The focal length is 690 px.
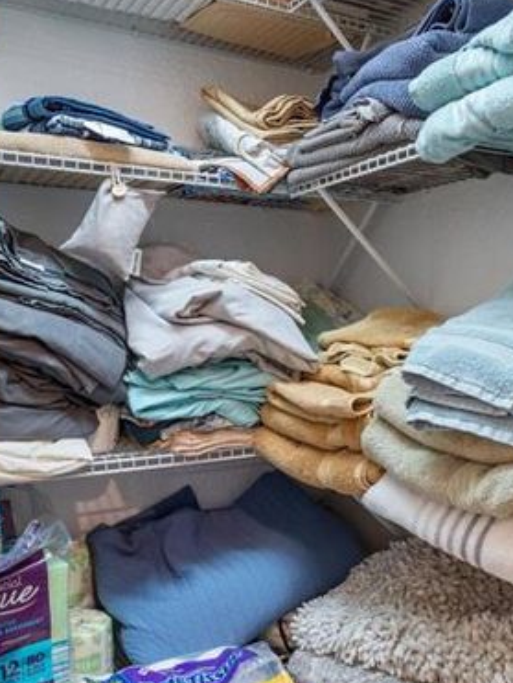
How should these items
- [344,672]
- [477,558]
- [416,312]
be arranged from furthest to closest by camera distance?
[416,312], [344,672], [477,558]

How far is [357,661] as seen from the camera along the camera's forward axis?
3.68 feet

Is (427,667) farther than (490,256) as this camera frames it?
No

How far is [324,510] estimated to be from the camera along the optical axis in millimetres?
1541

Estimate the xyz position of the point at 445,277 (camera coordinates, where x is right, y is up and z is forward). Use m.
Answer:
(0.39, 0.13, 1.40)

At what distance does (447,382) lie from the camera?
88 cm

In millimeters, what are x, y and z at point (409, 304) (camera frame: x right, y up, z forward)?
(333, 79, 1495)

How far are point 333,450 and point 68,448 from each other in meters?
0.46

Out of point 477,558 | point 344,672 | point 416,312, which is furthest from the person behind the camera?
point 416,312

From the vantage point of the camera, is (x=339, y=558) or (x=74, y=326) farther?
(x=339, y=558)

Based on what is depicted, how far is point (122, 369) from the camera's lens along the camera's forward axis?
1214mm

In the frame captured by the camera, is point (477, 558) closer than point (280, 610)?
Yes

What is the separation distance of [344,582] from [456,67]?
927 mm

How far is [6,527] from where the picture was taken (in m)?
1.33

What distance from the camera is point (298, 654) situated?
1.22 metres

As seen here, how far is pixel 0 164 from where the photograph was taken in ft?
3.83

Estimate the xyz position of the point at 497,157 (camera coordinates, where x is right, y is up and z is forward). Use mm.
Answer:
(395, 300, 1124)

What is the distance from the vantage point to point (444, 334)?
0.94m

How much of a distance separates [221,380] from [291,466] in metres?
0.21

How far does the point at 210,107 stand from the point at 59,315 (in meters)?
0.61

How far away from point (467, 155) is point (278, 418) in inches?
22.7

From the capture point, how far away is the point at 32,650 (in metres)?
1.13

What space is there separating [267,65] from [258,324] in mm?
751
